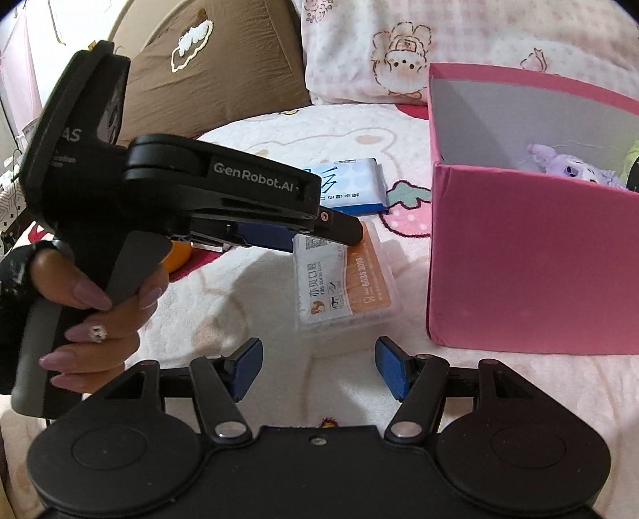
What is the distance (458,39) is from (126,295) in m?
0.480

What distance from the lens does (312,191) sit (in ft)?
0.412

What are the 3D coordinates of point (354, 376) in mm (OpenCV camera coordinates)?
(20, 55, 156)

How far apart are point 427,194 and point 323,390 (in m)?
0.190

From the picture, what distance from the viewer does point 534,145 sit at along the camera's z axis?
20.8 centimetres

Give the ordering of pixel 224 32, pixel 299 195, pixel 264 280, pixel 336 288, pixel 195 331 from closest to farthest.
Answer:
pixel 299 195
pixel 336 288
pixel 195 331
pixel 264 280
pixel 224 32

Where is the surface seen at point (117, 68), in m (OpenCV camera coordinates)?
(-0.100, -0.104, 0.095)

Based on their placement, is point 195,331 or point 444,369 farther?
point 195,331

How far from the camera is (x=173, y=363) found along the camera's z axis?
0.613 ft

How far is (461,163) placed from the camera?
25.8cm

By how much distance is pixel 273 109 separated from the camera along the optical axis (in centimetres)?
47.9

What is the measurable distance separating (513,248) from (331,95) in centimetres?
45.6

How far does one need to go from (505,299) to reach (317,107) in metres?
0.461

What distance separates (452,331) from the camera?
0.455 feet

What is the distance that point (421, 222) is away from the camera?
0.227 metres

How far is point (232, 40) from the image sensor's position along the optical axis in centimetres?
40.3

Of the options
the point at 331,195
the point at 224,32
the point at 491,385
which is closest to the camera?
the point at 491,385

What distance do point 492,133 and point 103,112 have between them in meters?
0.298

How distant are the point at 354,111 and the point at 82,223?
16.30 inches

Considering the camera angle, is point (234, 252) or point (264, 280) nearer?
point (264, 280)

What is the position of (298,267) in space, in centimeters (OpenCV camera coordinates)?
(-1.2, -0.6, 18.7)

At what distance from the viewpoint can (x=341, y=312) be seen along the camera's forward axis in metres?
0.153
